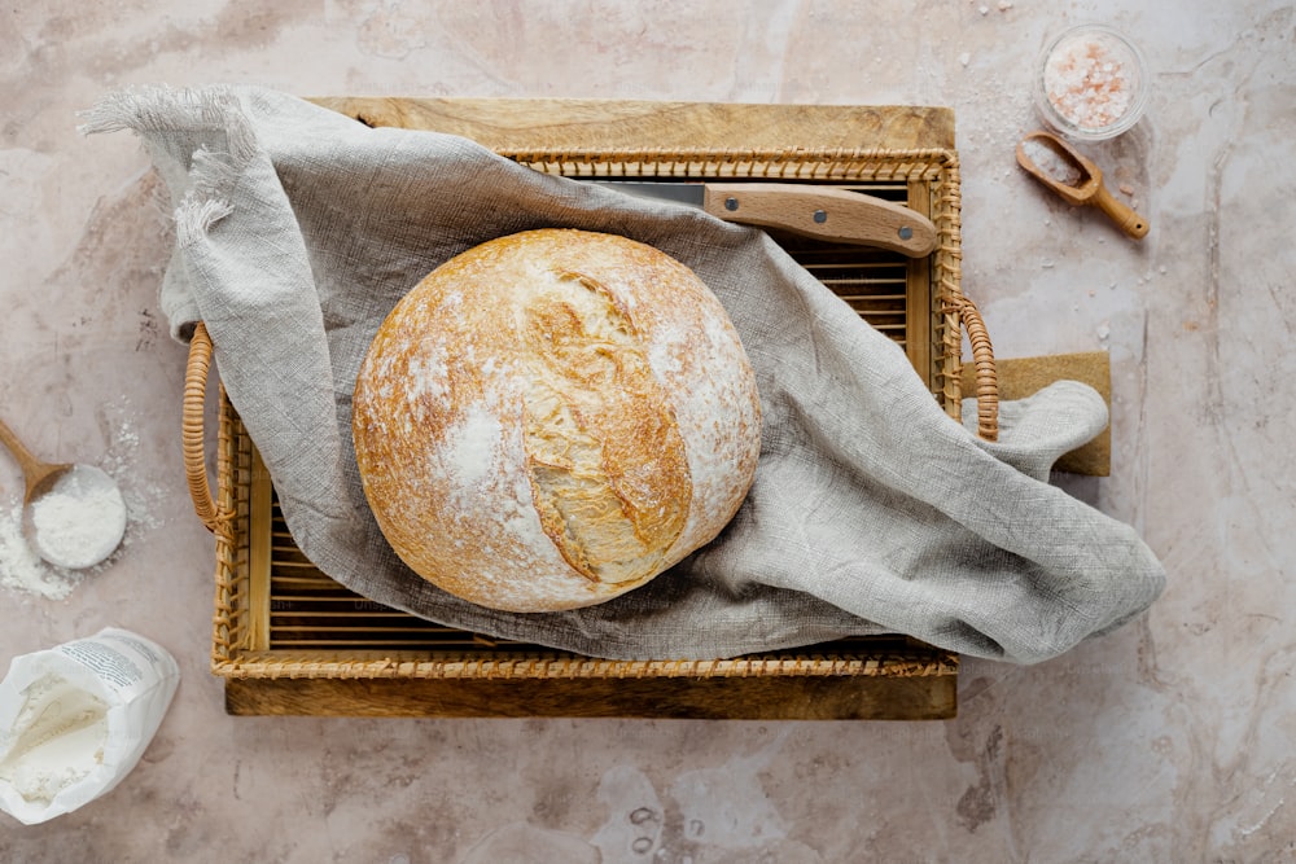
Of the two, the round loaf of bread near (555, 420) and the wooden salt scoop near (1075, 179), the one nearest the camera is the round loaf of bread.
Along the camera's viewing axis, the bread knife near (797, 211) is 69.3 cm out.
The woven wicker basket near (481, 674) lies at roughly 69.0 cm from the camera.
